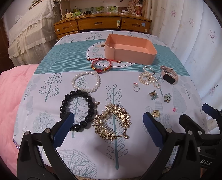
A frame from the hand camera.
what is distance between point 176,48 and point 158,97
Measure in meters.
0.519 meters
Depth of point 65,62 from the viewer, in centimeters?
27.6 centimeters
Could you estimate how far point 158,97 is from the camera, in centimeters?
19.1 centimeters
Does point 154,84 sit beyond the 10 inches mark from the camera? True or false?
false
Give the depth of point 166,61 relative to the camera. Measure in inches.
11.1 inches
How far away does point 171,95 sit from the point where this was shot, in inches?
7.6 inches
